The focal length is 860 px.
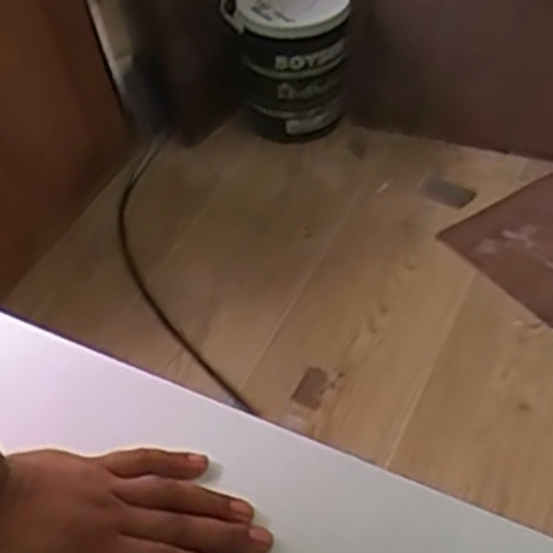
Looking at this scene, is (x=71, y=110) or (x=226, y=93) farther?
(x=226, y=93)

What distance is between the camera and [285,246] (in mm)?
1299

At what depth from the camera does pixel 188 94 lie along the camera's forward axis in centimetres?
141.6

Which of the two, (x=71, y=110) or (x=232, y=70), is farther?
(x=232, y=70)

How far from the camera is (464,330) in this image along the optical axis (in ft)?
3.767

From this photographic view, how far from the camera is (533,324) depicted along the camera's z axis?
3.729 ft

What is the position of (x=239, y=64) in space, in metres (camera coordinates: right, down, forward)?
(-0.061, -0.343, 1.399)

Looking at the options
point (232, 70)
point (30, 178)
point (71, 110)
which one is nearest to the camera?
point (30, 178)

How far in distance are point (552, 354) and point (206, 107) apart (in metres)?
0.674

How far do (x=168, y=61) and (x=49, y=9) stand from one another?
0.765 feet

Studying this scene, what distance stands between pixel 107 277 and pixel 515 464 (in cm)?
58.3

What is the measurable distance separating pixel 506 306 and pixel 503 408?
0.501ft

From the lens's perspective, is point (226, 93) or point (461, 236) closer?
point (461, 236)

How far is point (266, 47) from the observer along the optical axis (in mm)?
1349

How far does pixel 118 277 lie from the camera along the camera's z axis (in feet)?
3.921

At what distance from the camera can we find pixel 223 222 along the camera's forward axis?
1351mm

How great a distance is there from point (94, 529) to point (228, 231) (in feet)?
2.962

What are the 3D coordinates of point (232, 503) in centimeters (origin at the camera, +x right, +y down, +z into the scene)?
(-2.6, 13.3, 49.9)

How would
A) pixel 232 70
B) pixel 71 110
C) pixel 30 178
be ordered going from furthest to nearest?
1. pixel 232 70
2. pixel 71 110
3. pixel 30 178

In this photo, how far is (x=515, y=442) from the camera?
105.0cm

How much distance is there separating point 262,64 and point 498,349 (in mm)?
582

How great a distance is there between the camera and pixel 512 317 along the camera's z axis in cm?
114.1

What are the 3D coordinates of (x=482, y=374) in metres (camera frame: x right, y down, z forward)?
(0.257, 0.123, 1.107)
